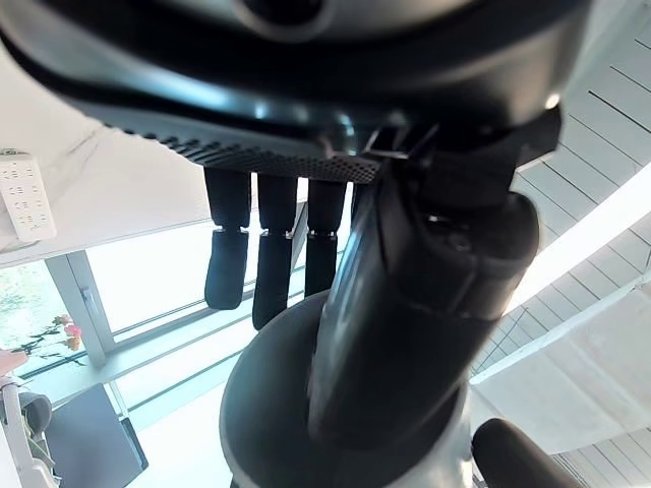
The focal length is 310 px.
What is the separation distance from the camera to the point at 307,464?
72 millimetres

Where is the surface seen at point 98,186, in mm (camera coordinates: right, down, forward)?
(-555, -157, 712)

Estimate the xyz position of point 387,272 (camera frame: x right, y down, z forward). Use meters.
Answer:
(0.008, 0.003, 0.049)

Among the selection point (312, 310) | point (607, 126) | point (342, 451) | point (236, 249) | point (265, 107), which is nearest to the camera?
point (265, 107)

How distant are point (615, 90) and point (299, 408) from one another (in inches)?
70.10

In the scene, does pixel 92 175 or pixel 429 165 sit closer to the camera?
pixel 429 165

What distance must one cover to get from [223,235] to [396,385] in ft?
0.37

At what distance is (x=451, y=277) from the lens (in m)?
0.05

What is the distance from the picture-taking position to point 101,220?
2.579 feet

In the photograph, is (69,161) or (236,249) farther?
(69,161)

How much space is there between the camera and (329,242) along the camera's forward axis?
0.468 ft

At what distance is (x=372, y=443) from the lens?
0.211 feet

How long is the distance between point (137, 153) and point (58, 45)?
81.7cm

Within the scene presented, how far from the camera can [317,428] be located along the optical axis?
0.07 meters

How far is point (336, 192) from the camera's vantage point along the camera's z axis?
0.12 metres

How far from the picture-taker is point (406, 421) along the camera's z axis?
0.198 feet

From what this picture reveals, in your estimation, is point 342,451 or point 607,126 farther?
point 607,126

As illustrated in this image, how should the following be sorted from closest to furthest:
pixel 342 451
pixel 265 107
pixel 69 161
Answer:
pixel 265 107
pixel 342 451
pixel 69 161

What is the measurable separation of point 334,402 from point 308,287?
0.285 ft

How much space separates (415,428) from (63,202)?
35.44 inches

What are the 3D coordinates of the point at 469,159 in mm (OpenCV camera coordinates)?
(22, -16, 52)

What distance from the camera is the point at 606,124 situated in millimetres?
1298
